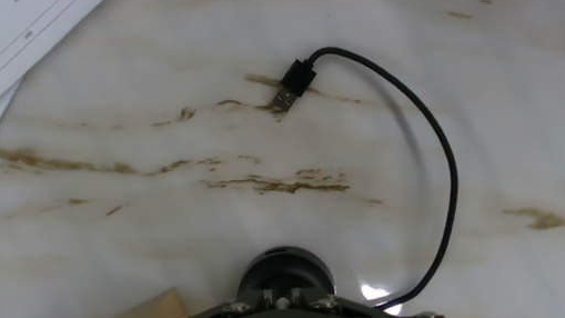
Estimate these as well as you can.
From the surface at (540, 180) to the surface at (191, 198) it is 0.210 m.
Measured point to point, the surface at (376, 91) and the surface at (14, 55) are 0.222 m apart.
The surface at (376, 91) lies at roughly 0.299 m from the camera.
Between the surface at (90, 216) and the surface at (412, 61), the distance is 0.221 m.
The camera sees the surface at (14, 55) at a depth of 0.311 m.
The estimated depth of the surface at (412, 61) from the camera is 0.295 m.
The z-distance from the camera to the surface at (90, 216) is 0.320 m.
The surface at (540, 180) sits 0.296 m from the camera.
